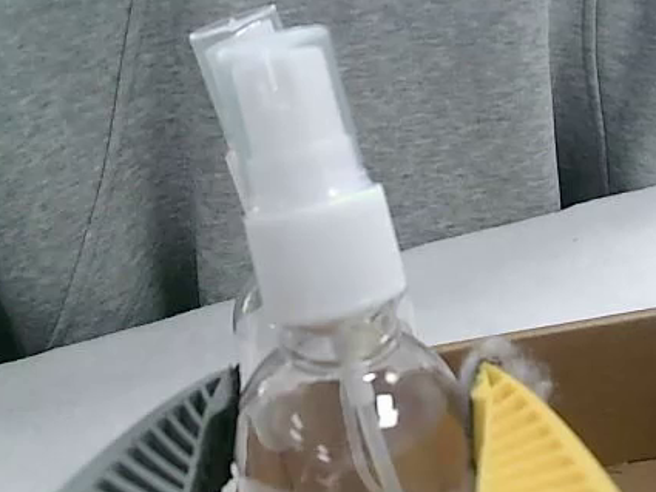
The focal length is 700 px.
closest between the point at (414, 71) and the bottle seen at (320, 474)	the bottle seen at (320, 474)
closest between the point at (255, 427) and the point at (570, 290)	the point at (255, 427)
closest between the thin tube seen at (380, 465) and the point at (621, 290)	the thin tube seen at (380, 465)
